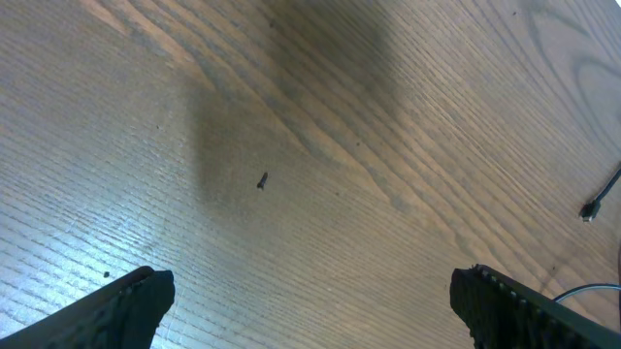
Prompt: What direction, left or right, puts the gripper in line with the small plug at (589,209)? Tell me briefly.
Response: Right, as far as I can tell.

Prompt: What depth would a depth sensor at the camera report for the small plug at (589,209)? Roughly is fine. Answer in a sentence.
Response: It's roughly 14 in from the lens.

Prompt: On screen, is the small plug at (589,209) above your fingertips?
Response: Yes.

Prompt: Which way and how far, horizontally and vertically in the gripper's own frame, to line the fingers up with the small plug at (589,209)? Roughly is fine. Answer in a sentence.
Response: Move the gripper 12 in to the right and 5 in down.

